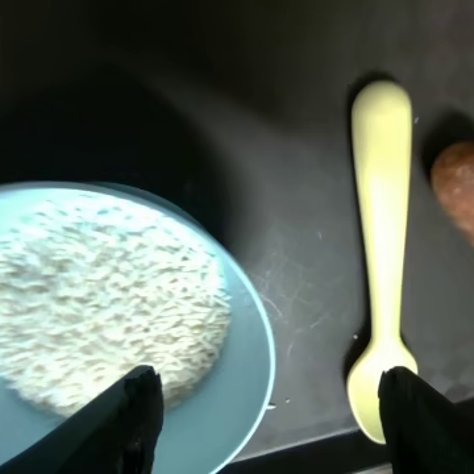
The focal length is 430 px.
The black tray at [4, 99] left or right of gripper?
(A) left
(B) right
A
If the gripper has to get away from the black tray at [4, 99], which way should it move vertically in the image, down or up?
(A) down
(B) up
A
